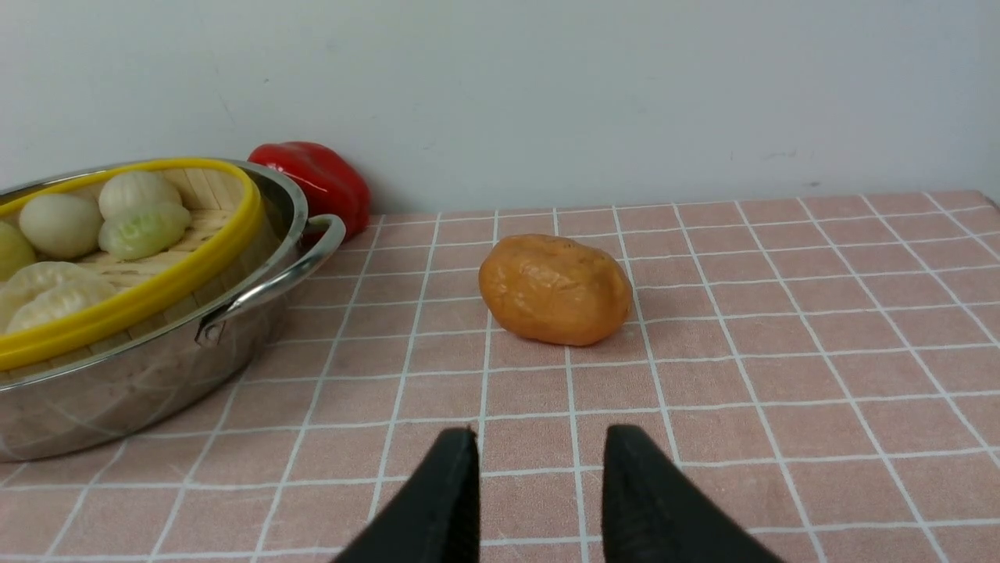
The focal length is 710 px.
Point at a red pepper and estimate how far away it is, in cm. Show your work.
Location: (331, 182)
Endpoints: (277, 143), (367, 223)
Span in pixels = √((367 − 277)² + (223 − 143)²) = 120 px
Physical span ≈ 8.8 cm
Depth = focal length × physical span ÷ span in pixels = 710 × 8.8 ÷ 120 = 52.1 cm
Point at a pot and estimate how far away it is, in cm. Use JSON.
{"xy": [84, 403], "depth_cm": 34.4}
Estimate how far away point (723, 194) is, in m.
0.57
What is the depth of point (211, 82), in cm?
53.7
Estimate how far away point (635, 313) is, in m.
0.44
